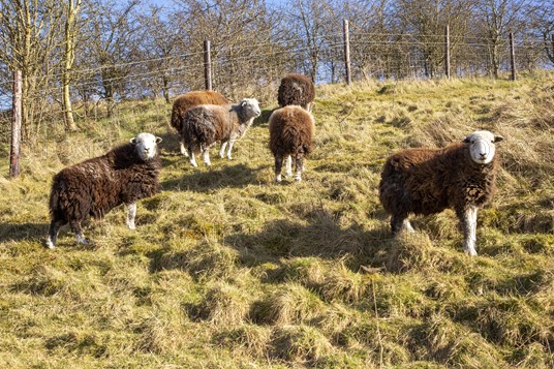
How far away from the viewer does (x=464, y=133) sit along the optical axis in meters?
10.1

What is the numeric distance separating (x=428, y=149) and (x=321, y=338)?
11.3ft

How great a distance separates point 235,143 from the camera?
12.9 metres

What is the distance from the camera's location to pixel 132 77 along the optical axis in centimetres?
1784

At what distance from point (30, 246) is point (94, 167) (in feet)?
4.83

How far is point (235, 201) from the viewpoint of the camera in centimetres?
876

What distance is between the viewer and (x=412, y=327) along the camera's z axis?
5.19 metres

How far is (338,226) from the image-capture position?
755 centimetres

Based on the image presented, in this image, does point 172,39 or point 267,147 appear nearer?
point 267,147

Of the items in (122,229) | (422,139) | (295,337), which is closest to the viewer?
(295,337)

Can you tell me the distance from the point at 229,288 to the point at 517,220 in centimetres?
386

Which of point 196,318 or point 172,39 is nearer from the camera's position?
point 196,318

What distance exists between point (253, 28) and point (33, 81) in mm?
8305

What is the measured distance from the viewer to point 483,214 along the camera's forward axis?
7316mm

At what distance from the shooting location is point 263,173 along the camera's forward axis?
10.2 metres

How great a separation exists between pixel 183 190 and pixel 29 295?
3.82 meters

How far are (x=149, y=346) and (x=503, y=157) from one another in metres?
6.32

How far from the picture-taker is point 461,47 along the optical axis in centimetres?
2626

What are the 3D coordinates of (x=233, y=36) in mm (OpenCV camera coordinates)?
(-1455, -4895, 17843)

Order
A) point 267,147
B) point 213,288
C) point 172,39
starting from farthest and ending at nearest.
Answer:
point 172,39
point 267,147
point 213,288

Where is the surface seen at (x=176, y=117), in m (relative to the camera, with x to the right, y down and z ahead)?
(-2.32, -1.55, 12.42)

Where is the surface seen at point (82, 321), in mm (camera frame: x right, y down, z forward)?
(-2071, 1460, 5777)
